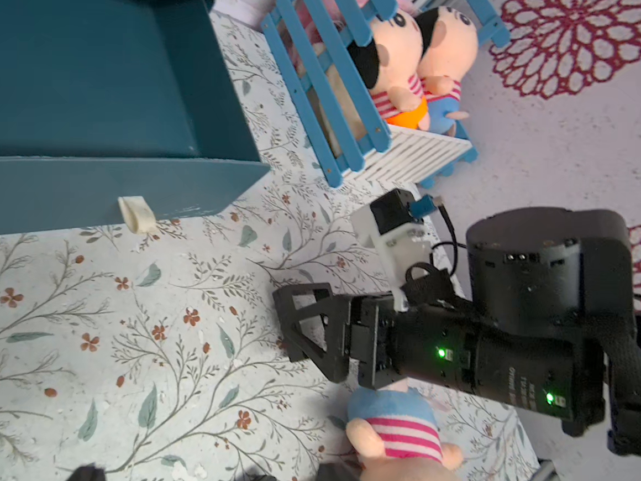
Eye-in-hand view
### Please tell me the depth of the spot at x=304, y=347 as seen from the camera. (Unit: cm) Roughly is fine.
About 35 cm.

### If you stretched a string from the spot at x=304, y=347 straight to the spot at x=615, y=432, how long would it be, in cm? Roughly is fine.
About 20 cm.

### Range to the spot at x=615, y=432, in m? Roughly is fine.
Depth: 0.26 m.

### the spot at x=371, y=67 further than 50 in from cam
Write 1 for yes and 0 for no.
0

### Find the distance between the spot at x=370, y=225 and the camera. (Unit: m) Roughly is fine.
0.36 m.

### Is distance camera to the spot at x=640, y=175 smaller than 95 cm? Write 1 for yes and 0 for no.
1

